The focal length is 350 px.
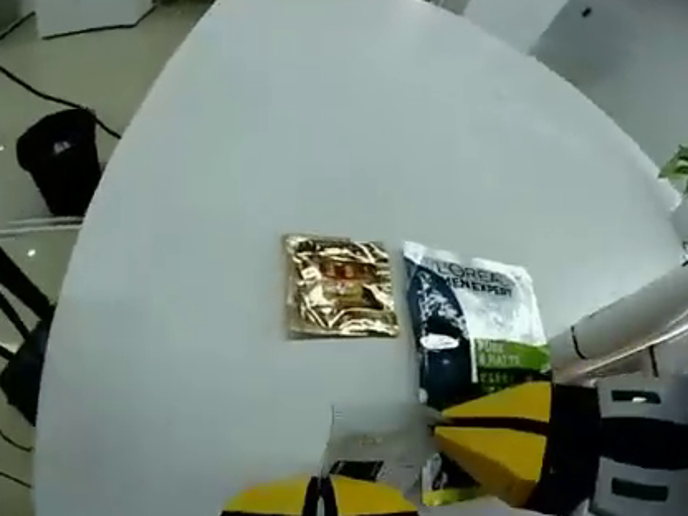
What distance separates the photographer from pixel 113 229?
0.17m

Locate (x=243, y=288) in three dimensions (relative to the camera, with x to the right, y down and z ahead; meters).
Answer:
(-0.053, 0.016, 0.179)

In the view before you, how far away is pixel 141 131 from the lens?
0.22m

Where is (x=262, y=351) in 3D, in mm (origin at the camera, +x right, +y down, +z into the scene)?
(-40, 46, 164)

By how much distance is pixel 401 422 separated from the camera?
0.13m

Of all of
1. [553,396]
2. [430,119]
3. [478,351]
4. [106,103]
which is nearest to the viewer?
[553,396]

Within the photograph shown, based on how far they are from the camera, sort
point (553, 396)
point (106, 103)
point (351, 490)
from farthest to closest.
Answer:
1. point (106, 103)
2. point (553, 396)
3. point (351, 490)

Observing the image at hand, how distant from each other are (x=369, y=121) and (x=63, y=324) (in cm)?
28.0

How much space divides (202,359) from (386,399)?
3.78 inches

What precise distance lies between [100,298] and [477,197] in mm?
291

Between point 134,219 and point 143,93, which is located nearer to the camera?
point 134,219

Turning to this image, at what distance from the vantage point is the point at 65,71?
4.242 ft

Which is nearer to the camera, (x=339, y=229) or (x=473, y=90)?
(x=339, y=229)

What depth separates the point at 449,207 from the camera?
26.9 cm

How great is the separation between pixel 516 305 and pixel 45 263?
1217 mm

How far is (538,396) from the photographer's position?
0.384ft

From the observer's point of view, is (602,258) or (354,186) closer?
(354,186)

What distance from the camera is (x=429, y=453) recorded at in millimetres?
130

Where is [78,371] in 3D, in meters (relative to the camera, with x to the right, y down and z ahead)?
(-0.128, 0.050, 0.127)

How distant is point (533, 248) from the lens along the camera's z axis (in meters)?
0.28

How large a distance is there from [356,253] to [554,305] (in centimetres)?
18.3

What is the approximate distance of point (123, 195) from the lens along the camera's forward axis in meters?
0.18

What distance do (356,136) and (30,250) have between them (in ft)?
3.83
